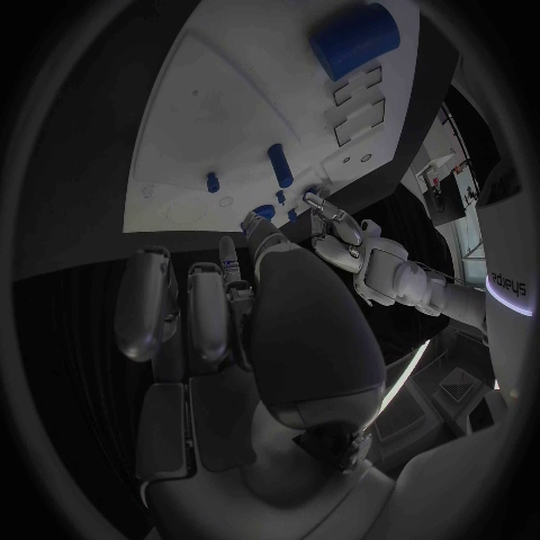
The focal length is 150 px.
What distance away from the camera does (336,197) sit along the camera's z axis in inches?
15.28

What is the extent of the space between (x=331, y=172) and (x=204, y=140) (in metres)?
0.22

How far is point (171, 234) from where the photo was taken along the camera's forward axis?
24.6cm

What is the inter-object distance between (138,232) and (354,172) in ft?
1.37

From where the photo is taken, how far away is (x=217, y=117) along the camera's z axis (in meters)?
0.09

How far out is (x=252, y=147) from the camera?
13.4 cm

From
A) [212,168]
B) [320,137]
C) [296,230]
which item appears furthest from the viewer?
[296,230]

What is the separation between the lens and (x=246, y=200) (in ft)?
0.82

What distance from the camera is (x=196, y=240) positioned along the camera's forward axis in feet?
1.03

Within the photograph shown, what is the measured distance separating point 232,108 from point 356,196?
47.8 cm

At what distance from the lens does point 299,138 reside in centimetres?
15.7

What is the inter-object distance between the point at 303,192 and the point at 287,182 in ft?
0.50

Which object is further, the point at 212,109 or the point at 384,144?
the point at 384,144

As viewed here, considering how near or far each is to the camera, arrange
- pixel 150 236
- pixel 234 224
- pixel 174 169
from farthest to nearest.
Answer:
pixel 234 224
pixel 150 236
pixel 174 169

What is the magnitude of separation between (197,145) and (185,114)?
30 millimetres

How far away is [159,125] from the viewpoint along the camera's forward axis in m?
0.07

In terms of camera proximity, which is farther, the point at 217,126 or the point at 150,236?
the point at 150,236

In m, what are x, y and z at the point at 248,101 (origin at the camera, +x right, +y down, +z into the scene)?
(-0.014, -0.104, 0.088)

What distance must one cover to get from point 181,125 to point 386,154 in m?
0.36

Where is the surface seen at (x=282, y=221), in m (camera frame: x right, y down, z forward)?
(0.048, -0.110, 0.421)

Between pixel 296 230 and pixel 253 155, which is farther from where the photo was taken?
pixel 296 230

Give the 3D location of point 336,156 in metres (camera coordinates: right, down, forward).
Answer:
(0.112, -0.143, 0.199)

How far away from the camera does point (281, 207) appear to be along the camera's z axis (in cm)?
33.3
